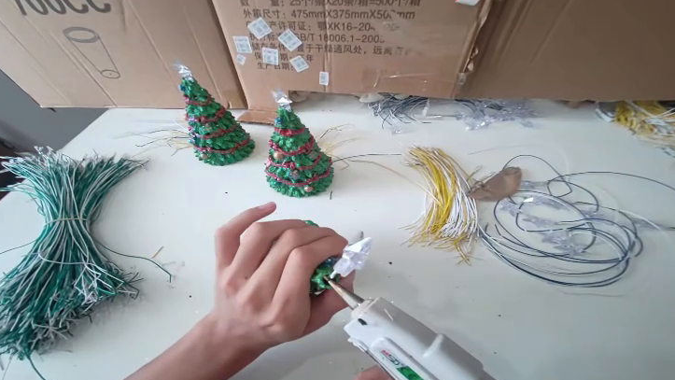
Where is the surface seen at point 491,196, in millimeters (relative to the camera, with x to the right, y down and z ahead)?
(207, 11, 404)

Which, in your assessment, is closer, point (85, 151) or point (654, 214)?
point (654, 214)

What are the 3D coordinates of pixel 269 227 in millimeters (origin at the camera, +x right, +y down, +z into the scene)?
(-44, 32, 187)

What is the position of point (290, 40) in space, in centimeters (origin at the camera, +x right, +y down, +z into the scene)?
(-7.1, -29.9, 42.7)

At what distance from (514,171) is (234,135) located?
0.422 metres

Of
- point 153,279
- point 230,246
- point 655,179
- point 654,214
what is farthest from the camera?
point 655,179

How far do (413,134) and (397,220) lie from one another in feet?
0.721

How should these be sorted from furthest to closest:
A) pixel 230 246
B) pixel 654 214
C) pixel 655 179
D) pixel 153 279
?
1. pixel 655 179
2. pixel 654 214
3. pixel 153 279
4. pixel 230 246

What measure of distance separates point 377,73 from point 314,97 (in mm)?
171

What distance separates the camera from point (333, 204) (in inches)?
16.00

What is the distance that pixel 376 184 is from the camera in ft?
1.415

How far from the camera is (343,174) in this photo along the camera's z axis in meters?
0.447

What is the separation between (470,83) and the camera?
457 millimetres

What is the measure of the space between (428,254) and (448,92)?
0.332 metres

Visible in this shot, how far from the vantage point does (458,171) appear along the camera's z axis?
0.444m

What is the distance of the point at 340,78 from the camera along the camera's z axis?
1.557 ft

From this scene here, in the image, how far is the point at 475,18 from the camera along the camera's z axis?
361 millimetres

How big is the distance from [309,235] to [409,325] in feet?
0.275

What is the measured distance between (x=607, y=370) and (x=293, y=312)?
294 millimetres

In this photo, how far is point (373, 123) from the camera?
523mm

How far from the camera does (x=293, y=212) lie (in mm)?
397

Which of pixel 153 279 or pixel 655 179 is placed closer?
pixel 153 279

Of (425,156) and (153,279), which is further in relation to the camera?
(425,156)
